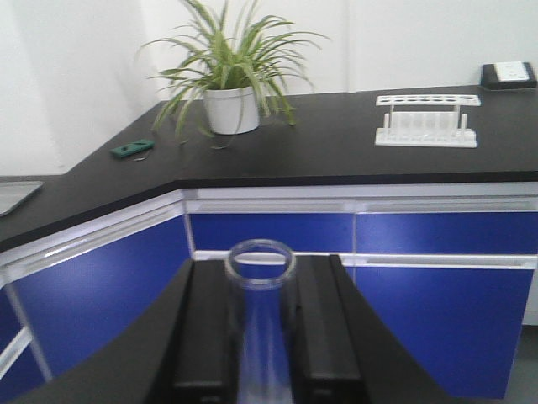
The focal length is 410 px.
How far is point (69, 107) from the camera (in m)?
1.02
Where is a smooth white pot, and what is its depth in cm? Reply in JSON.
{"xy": [230, 108], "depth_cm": 112.1}
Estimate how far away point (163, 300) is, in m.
0.09
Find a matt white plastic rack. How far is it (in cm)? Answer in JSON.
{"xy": [406, 128], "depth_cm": 99.4}
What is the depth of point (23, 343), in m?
0.84
